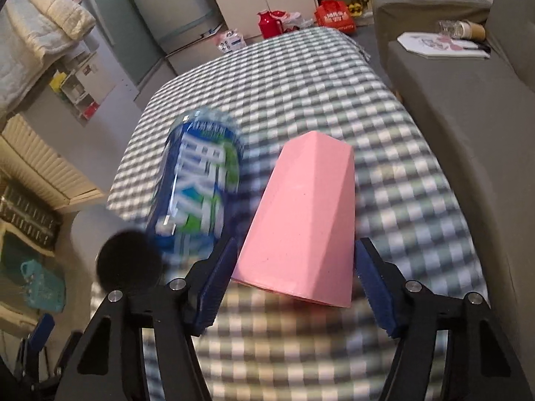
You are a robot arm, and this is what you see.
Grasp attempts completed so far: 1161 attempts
Tell me the distance from the camera to the checked tablecloth at (296, 88). Use m. Leave out the unit.
0.258
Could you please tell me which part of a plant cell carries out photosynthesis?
The chloroplast
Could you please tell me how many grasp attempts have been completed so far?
So far, 1161 grasp attempts have been completed.
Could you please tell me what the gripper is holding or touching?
A pink faceted object
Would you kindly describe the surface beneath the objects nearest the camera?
They are above a table covered with a checked cloth.
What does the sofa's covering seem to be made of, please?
It seems to be covered in a smooth grey fabric or leather-like material.
How far apart, point to point, are the pink faceted cup at (304, 224) and the checked tablecloth at (296, 88)? Use m. Leave out the unit.
0.204
How much jaw opening does the pink faceted cup at (304, 224) require? Use m. Leave out the unit.
0.052
